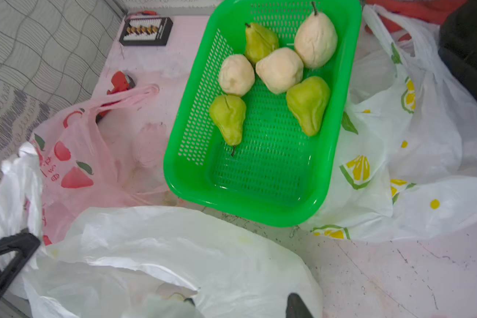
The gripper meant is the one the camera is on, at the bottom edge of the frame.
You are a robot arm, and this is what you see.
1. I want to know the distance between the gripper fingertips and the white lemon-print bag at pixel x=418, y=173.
34.8 centimeters
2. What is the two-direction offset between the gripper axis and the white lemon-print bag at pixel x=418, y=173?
right by 24.4 centimeters, then down by 6.7 centimeters
